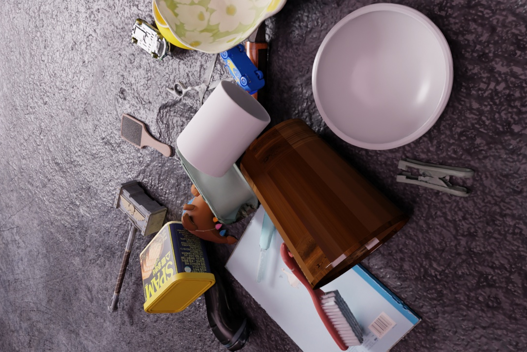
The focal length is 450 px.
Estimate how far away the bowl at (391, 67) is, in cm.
48.3
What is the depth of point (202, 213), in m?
0.673
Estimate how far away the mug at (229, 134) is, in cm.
55.0
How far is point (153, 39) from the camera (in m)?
0.702
